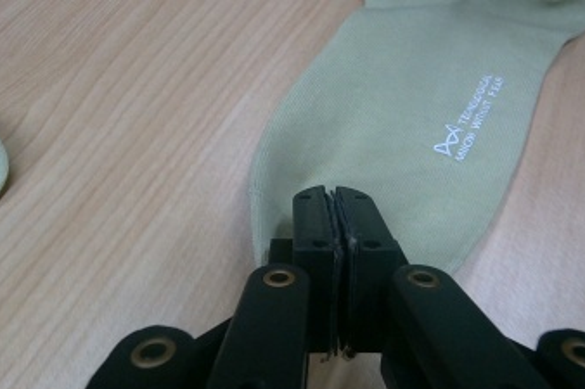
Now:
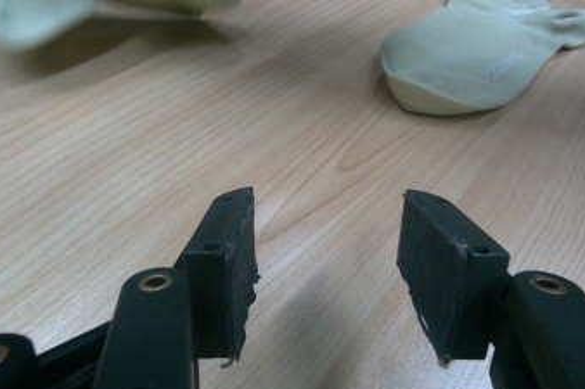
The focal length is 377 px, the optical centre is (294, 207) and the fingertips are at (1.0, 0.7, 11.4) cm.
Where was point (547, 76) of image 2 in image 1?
[549, 107]
